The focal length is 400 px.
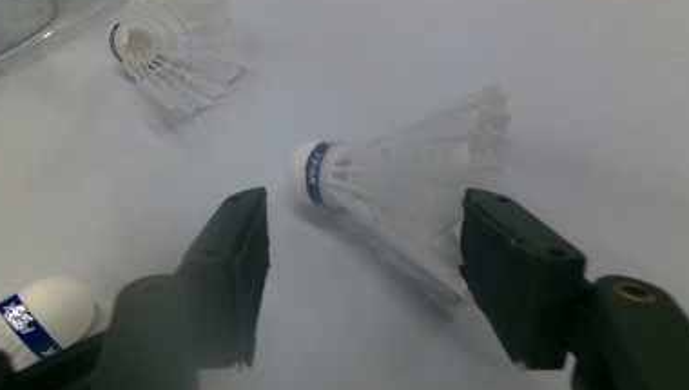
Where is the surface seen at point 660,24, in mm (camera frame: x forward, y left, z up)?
(205, -161, 87)

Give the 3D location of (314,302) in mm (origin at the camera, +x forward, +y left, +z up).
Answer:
(141, 11, -38)

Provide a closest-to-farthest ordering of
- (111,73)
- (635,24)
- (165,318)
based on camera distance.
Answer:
1. (165,318)
2. (635,24)
3. (111,73)

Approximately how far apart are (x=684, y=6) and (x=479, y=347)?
0.703 feet

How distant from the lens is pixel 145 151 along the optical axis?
0.630 feet

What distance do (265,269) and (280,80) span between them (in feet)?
0.469

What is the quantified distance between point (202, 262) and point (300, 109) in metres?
0.140

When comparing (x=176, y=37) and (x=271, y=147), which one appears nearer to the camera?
(x=271, y=147)

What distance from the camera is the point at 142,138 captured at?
197mm

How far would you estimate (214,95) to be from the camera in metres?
0.209

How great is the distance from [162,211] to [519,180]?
0.152 metres

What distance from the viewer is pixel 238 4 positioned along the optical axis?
0.260 meters

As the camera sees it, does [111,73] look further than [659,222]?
Yes

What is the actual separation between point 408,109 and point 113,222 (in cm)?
14.4

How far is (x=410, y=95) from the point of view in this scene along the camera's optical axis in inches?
7.66

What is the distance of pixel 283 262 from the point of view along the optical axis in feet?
0.494

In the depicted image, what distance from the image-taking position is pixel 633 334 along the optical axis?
58 millimetres

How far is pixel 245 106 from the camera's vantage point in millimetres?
202

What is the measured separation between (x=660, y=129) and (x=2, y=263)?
0.285 meters

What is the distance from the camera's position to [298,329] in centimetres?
13.6

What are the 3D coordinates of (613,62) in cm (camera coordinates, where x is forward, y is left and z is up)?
(19.3, -13.0, 6.4)

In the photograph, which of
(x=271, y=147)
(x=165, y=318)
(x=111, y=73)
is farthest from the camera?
(x=111, y=73)

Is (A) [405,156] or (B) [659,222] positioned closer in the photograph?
(A) [405,156]
